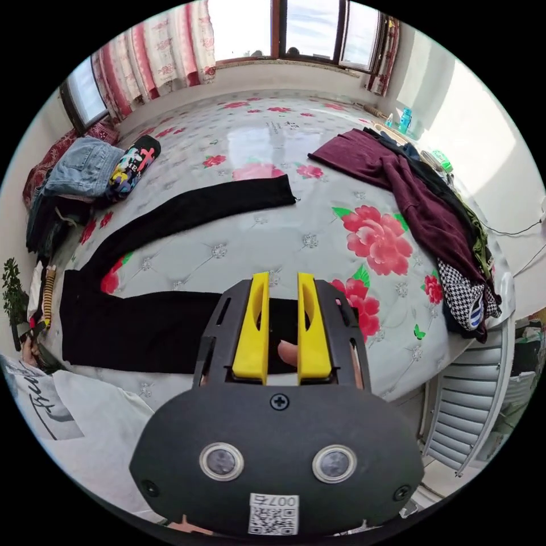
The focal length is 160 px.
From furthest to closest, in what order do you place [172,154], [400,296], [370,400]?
1. [172,154]
2. [400,296]
3. [370,400]

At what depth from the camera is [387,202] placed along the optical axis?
0.453 meters

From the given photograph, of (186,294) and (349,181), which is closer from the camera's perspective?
(186,294)

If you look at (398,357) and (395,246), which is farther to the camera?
(395,246)

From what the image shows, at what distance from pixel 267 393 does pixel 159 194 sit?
0.715m

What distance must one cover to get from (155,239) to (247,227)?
29.4cm

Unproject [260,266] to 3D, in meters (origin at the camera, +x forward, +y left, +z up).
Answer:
(0.371, 0.028, 0.026)

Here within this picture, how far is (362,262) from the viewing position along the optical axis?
0.375m

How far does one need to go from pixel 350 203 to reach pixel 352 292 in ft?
0.961

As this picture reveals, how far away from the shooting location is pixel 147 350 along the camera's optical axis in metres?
0.297

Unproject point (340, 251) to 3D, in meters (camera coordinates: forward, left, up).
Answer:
(0.385, -0.175, 0.066)

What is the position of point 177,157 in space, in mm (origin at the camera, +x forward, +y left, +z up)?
(570, 468, 591)

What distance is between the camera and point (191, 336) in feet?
1.045

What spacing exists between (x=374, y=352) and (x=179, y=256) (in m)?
0.542

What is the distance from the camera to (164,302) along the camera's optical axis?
0.339 m

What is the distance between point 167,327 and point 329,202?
0.561 metres

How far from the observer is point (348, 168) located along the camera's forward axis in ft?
1.619

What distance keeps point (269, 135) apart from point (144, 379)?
1063mm

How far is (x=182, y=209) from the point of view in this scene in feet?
1.401

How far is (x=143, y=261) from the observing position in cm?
38.2

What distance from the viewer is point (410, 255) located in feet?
1.252

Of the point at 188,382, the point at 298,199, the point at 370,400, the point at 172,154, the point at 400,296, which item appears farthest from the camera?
the point at 172,154
